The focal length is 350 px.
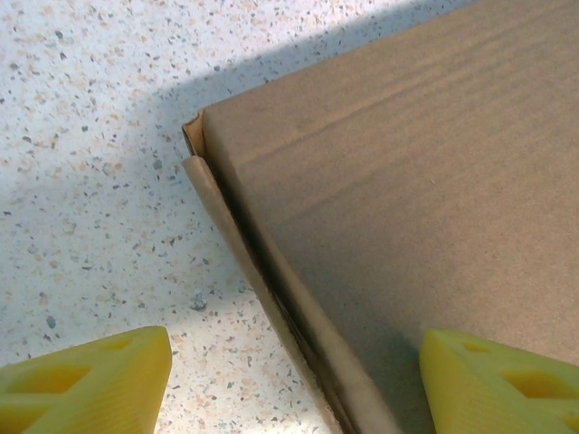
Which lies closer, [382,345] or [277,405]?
[382,345]

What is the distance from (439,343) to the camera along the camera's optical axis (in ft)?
0.268

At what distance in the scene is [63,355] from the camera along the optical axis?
0.073 meters

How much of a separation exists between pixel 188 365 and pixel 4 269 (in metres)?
0.092

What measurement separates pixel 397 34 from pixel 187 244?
0.135 meters

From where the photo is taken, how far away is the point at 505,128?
5.51 inches

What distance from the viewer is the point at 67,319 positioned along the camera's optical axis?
0.512 ft

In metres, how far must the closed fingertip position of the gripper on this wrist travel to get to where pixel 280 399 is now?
0.091

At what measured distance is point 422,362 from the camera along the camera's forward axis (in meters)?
0.092

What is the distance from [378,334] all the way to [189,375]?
0.326 ft

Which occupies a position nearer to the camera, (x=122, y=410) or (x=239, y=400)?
(x=122, y=410)

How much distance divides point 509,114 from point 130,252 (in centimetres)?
17.7

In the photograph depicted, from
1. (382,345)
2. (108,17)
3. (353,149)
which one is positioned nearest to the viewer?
(382,345)

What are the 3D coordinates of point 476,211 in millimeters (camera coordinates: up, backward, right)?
(2, -125, 67)

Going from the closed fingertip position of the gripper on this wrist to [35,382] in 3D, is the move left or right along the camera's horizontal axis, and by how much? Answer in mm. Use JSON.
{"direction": "left", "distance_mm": 50}

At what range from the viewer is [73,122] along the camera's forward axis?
0.171 metres

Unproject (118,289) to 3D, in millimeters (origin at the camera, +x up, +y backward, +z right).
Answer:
(-34, -162, -79)

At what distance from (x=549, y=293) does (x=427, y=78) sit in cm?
9.3

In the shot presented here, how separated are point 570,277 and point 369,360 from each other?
77 mm

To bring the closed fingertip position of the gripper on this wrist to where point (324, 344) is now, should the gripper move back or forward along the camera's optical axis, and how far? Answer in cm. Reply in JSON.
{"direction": "forward", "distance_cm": 2.5}

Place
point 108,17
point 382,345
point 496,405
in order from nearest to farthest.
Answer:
point 496,405, point 382,345, point 108,17

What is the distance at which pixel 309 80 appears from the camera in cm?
13.8

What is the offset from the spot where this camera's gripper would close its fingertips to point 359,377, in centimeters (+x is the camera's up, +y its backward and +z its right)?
(-1.4, -1.2, 2.0)

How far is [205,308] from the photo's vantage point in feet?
0.551

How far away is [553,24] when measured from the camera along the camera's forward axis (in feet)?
0.535

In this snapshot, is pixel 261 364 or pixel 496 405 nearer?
pixel 496 405

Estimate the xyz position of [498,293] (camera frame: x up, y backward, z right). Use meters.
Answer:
(-0.025, -0.114, 0.068)
